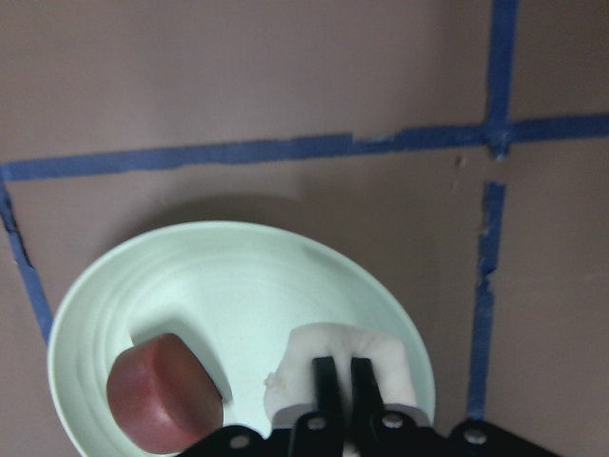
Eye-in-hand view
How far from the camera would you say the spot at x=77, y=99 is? 24.4 centimeters
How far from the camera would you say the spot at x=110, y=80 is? 24.0 centimeters
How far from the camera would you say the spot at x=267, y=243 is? 24.3 centimeters
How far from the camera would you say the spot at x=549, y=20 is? 21.7 centimeters
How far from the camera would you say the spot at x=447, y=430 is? 28.9 centimeters
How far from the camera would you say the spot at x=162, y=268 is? 25.5 centimeters
